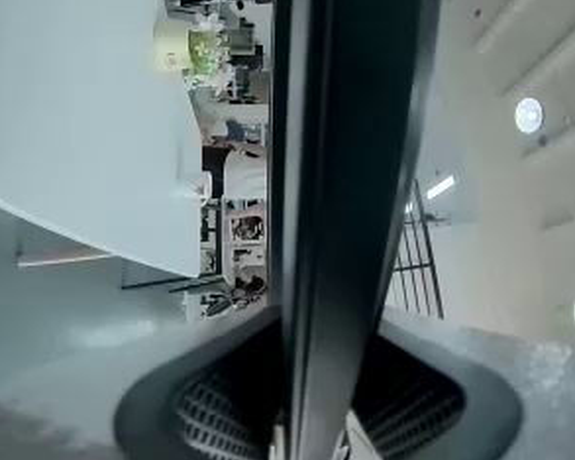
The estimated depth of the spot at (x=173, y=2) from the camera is 2.58 meters.
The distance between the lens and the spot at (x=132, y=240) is 0.49 meters.
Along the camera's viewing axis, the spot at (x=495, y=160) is 4.80 meters out.
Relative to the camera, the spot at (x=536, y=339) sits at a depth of 4.35 meters.
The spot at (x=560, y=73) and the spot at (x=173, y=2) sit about 6.06 meters from each other.
